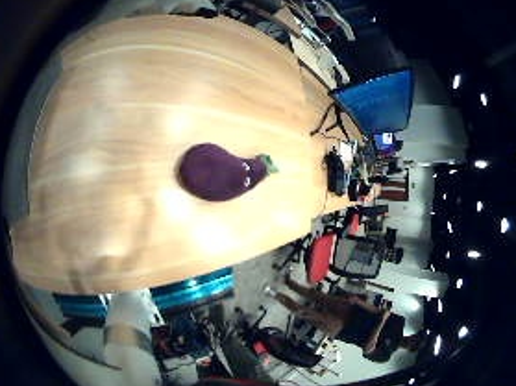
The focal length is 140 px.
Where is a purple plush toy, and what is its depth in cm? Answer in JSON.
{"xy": [219, 172], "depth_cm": 19.1}
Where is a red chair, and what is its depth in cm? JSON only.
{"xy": [320, 257], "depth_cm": 112.7}
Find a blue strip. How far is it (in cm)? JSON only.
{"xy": [196, 290], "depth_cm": 30.1}
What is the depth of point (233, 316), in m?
1.14
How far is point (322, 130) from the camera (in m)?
0.60
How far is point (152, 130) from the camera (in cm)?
18.3
